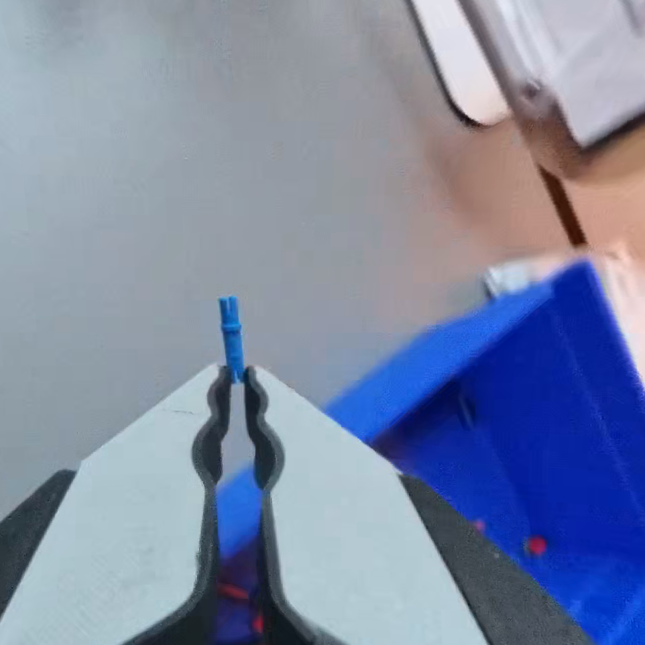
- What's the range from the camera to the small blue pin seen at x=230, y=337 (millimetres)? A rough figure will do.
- 146 mm
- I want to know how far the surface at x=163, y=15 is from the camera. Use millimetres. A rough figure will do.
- 307 mm
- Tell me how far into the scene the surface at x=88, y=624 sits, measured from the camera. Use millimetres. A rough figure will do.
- 59 mm
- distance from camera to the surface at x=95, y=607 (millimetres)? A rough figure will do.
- 61 mm
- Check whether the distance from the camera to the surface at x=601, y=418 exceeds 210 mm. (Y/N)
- Y
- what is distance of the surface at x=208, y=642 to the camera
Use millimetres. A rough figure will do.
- 70 mm
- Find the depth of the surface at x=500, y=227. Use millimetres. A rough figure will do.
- 428 mm
